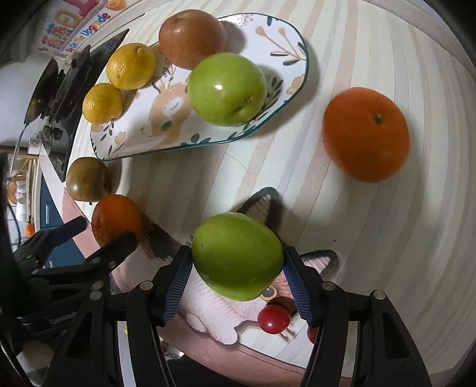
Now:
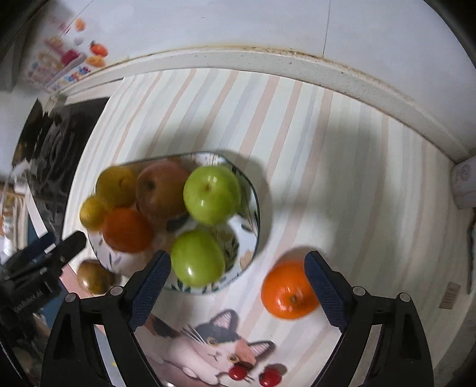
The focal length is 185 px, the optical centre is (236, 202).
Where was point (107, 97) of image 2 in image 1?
[128, 29]
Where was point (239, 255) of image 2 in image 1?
[284, 89]
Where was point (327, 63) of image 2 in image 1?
out of view
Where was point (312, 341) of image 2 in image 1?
[391, 254]
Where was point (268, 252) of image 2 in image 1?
[321, 100]
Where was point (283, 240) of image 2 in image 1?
[337, 88]
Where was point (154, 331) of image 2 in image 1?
[150, 251]
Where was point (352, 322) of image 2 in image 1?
on the gripper
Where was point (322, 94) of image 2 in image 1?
out of view
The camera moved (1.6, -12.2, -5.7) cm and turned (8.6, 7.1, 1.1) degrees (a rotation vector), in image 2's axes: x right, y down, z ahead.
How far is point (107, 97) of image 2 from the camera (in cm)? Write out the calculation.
In image 1: (128, 29)
Lens distortion: too large to triangulate
Depth by eye ≈ 31.3 cm
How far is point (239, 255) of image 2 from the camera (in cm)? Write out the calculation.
In image 1: (284, 89)
Lens distortion: too large to triangulate
Depth by eye ≈ 18.8 cm
